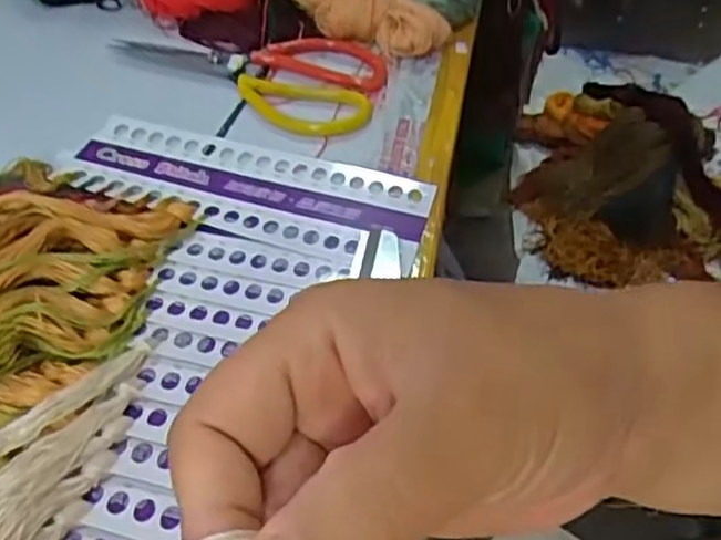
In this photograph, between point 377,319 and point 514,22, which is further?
point 514,22

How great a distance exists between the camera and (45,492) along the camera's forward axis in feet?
1.144

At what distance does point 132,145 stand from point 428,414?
0.429 m

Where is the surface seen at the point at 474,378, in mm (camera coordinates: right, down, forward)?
(24, 23, 156)

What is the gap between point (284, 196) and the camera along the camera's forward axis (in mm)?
499

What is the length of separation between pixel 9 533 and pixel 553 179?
1.176 m

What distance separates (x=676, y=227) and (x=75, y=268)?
1105 millimetres

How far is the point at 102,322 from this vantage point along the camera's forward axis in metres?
0.408

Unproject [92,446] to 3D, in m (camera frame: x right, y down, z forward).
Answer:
(-0.132, 0.087, 0.369)

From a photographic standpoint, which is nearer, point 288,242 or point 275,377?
point 275,377

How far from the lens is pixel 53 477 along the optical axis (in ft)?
1.159

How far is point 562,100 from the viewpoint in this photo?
4.864 ft

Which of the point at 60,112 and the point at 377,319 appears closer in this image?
the point at 377,319

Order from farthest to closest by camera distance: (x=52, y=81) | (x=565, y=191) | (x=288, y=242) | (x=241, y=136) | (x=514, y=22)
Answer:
(x=565, y=191)
(x=514, y=22)
(x=52, y=81)
(x=241, y=136)
(x=288, y=242)

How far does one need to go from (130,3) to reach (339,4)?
0.183 metres

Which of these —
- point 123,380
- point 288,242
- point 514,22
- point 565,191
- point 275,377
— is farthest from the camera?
point 565,191

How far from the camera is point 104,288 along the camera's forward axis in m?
0.421

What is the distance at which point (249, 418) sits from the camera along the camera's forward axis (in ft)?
0.532

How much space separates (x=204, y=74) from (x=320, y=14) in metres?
0.107

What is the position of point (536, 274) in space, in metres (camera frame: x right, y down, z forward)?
(0.295, 0.008, 1.259)

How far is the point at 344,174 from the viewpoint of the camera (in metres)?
0.513

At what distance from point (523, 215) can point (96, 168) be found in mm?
944

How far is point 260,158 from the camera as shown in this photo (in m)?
0.522
